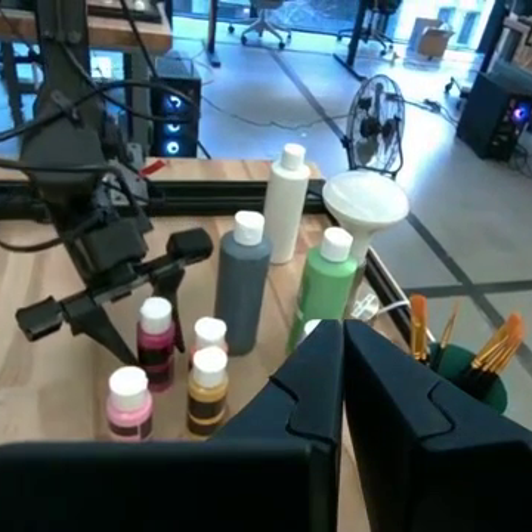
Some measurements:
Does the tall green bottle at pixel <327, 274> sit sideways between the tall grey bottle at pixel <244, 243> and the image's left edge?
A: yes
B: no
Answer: B
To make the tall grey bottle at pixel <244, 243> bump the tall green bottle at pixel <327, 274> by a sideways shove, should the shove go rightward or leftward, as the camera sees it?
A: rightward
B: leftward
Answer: A
